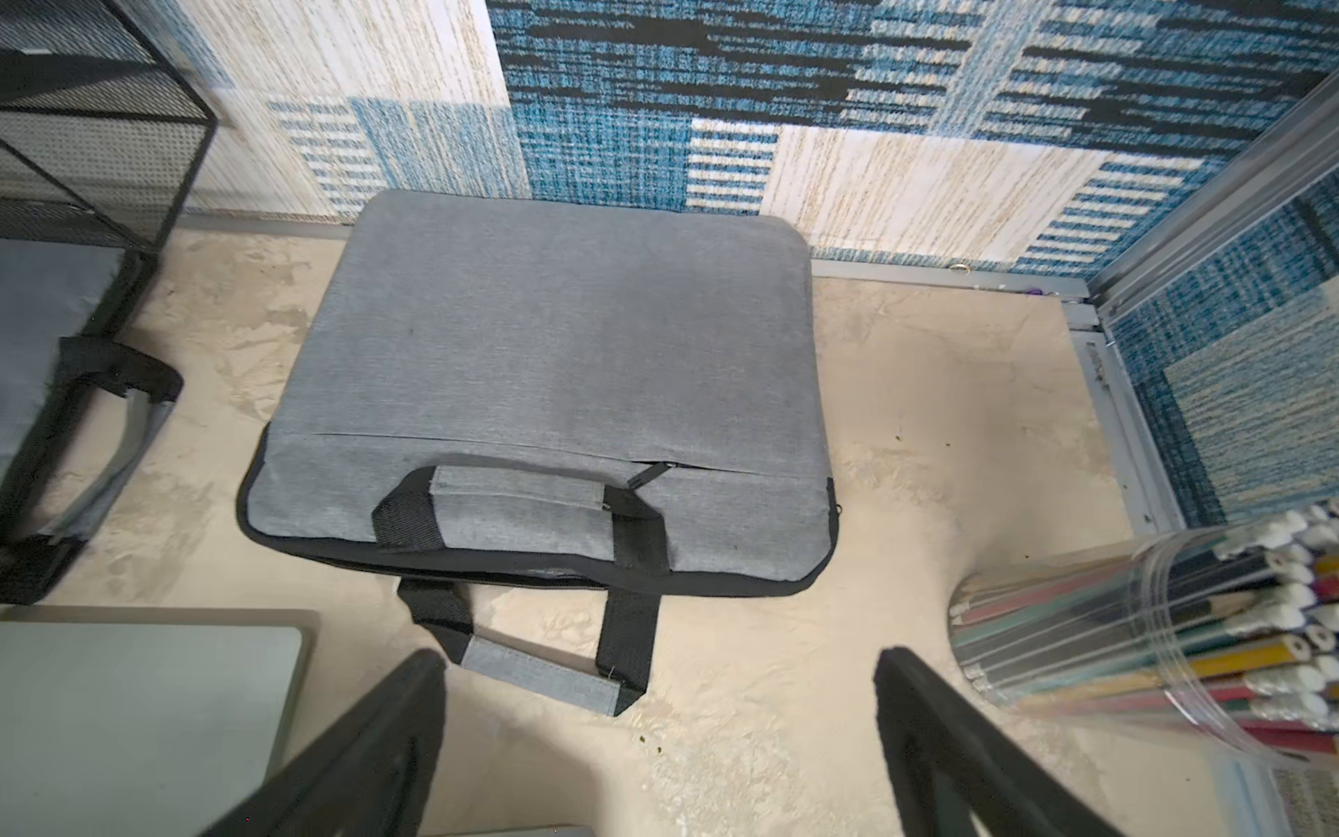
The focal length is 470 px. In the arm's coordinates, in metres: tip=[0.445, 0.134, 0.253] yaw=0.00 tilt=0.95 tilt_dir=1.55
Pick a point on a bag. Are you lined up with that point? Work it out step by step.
Bag: at (564, 363)
Going straight down, the gripper lands at: (651, 681)
Offset right in the picture ~ -0.071 m
Offset up in the picture ~ 0.202 m
Picture right, in the arm's axes = (cos(yaw), sin(yaw)) = (cos(0.00), sin(0.00)) = (1.000, 0.000)
Picture up, in the arm's axes = (-sin(yaw), cos(yaw)) = (0.000, 1.000)
Move = offset right * picture right + offset up * picture up = -0.071 * (1.000, 0.000) + 0.202 * (0.000, 1.000) = (-0.071, 0.202) m
New position = tip + move = (0.445, 0.134) + (-0.071, 0.202) = (0.374, 0.336) m
Distance to move = sqrt((-0.071)**2 + 0.202**2) = 0.214 m
Lined up (within 0.02 m)? 0.214 >= 0.02, so no
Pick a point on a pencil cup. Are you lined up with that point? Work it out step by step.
Pencil cup: at (1160, 631)
Going straight down, the gripper lands at: (651, 681)
Offset right in the picture ~ 0.201 m
Offset up in the picture ~ 0.017 m
Picture right, in the arm's axes = (cos(yaw), sin(yaw)) = (cos(0.00), sin(0.00)) = (1.000, 0.000)
Picture up, in the arm's axes = (-sin(yaw), cos(yaw)) = (0.000, 1.000)
Move = offset right * picture right + offset up * picture up = 0.201 * (1.000, 0.000) + 0.017 * (0.000, 1.000) = (0.201, 0.017) m
New position = tip + move = (0.445, 0.134) + (0.201, 0.017) = (0.646, 0.151) m
Distance to move = sqrt(0.201**2 + 0.017**2) = 0.202 m
Lined up (within 0.02 m)? 0.202 >= 0.02, so no
